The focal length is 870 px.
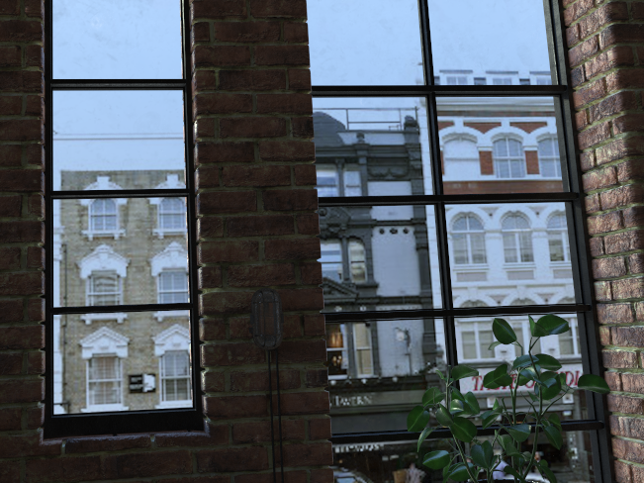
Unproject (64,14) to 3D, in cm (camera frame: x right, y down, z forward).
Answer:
(-72, -64, 235)

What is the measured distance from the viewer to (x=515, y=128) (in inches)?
111

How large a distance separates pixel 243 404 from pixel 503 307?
920 mm

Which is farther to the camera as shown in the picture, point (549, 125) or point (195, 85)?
point (549, 125)

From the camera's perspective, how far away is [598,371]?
274cm

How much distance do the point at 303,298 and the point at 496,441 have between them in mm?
806

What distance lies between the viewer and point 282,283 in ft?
7.48

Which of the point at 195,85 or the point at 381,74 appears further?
the point at 381,74

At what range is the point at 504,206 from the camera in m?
2.77

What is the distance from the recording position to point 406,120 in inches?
107

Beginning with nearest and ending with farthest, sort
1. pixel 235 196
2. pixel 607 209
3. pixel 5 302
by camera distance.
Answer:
pixel 5 302, pixel 235 196, pixel 607 209

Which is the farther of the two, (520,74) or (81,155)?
(520,74)

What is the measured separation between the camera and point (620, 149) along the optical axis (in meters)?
2.60

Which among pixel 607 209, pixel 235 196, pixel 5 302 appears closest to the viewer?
pixel 5 302

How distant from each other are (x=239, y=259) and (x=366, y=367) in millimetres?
583

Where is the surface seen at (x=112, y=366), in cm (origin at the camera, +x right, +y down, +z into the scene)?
(-55, 33, 229)

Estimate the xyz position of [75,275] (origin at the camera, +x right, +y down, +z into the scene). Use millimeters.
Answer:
(-658, 94, 2293)

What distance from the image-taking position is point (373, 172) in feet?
8.80

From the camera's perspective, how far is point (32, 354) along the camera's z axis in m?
2.11

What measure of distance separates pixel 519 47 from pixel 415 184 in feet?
1.91

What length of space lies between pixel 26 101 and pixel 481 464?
1.48 metres

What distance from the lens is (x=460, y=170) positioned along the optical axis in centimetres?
275

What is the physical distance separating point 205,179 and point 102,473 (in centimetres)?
77
